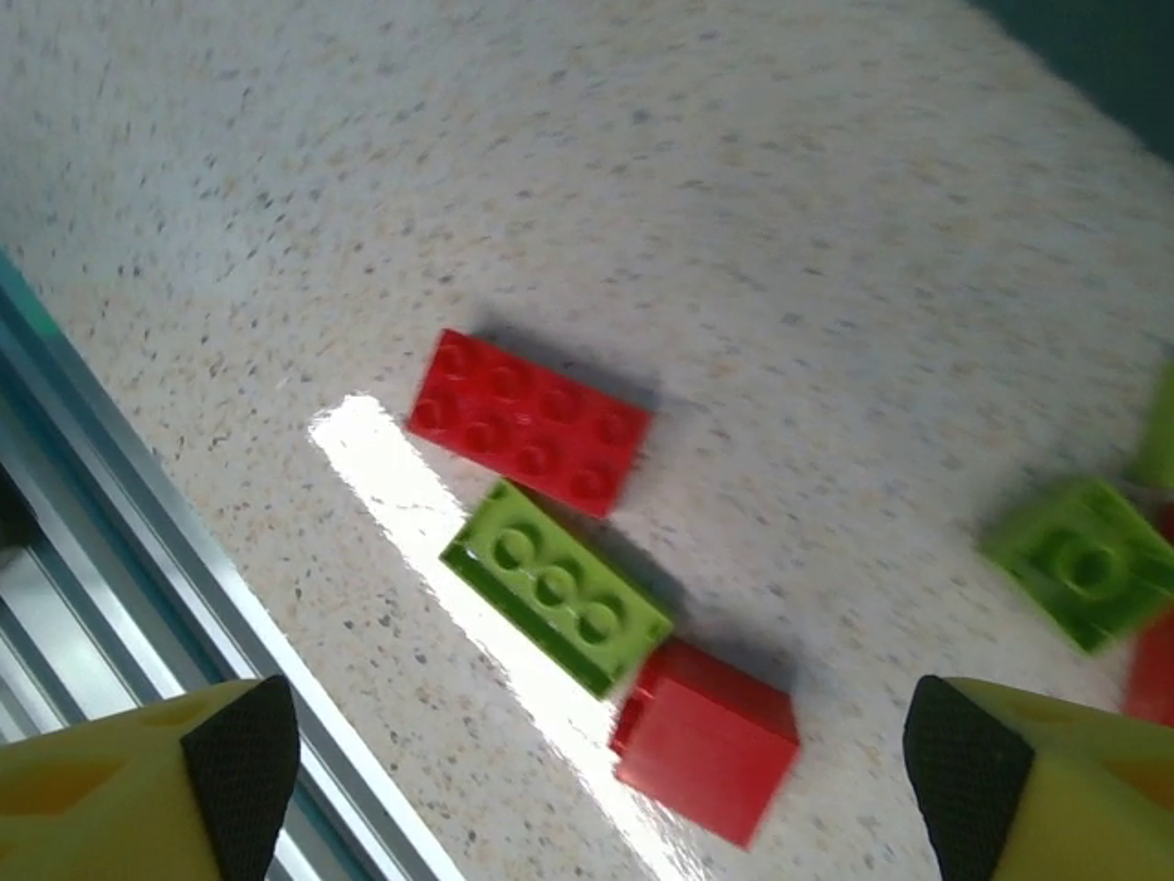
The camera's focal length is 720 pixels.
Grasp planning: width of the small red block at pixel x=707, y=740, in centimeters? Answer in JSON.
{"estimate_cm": 4.5}
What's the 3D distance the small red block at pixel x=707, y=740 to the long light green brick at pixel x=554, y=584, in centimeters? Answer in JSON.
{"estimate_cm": 5.9}
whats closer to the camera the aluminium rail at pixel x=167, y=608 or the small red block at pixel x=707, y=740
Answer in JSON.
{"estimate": "small red block"}
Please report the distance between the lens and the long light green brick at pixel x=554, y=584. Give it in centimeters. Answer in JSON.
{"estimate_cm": 20.8}
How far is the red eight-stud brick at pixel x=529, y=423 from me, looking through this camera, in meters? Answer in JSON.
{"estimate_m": 0.197}
